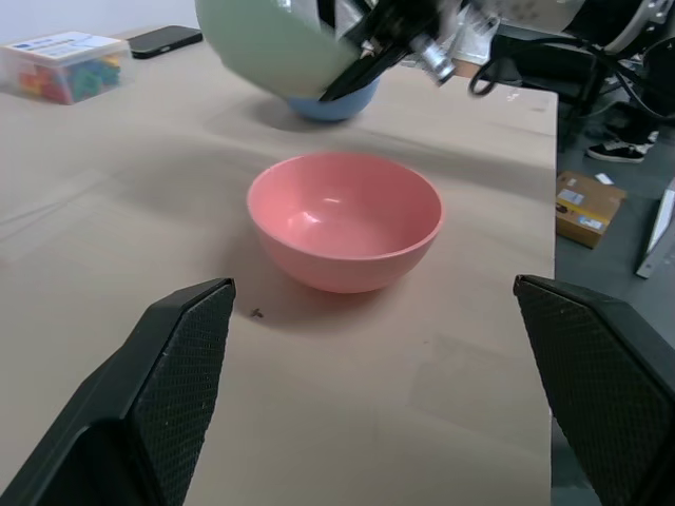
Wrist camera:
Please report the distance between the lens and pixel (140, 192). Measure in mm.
Roughly 374 mm
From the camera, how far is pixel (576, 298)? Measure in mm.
Roughly 77 mm
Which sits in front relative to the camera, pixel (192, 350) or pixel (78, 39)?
Pixel (192, 350)
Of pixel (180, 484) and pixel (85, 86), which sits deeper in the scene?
Pixel (85, 86)
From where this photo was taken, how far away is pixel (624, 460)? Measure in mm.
Roughly 66 mm
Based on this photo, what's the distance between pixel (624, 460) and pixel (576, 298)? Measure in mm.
Roughly 27 mm
